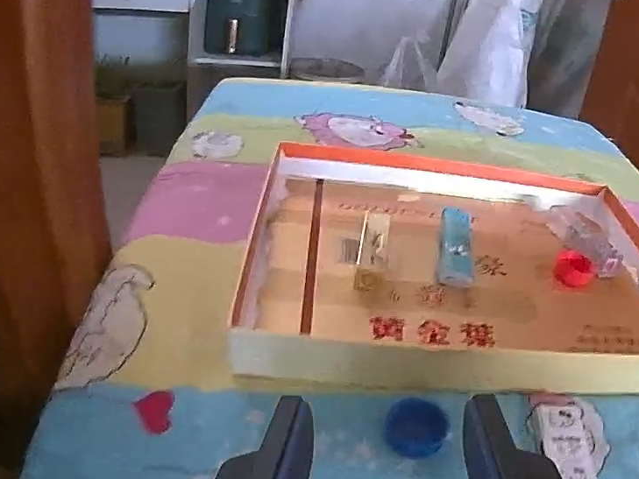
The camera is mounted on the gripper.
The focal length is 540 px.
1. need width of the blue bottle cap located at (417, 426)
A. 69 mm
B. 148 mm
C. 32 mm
C
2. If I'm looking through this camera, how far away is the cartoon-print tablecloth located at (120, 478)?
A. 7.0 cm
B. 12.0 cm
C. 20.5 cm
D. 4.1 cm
C
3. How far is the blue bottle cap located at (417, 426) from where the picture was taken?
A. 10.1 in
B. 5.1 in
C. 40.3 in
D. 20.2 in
A
